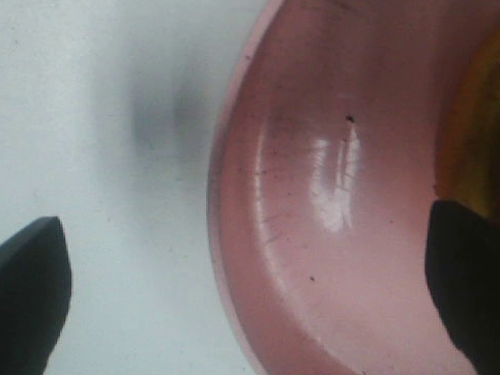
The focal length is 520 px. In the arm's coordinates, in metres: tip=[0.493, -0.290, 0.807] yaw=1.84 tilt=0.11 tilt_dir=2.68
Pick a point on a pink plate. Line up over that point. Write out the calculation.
Pink plate: pixel (366, 34)
Where the gripper would land: (227, 183)
Gap right in the picture ~ 0.038 m
Gap up in the picture ~ 0.044 m
Picture right, in the arm's axes = (cos(yaw), sin(yaw)) = (cos(1.84), sin(1.84)) = (-0.266, 0.964)
Picture up, in the arm's axes = (-sin(yaw), cos(yaw)) = (-0.964, -0.266)
Move = gap right * picture right + gap up * picture up = 0.038 * (-0.266, 0.964) + 0.044 * (-0.964, -0.266) = (-0.053, 0.025) m
Target = tip + move = (0.493, -0.290) + (-0.053, 0.025) = (0.440, -0.265) m
Length of the move = sqrt((-0.053)**2 + 0.025**2) = 0.059 m
Lined up before the move (within 0.02 m)? 0.059 >= 0.02, so no
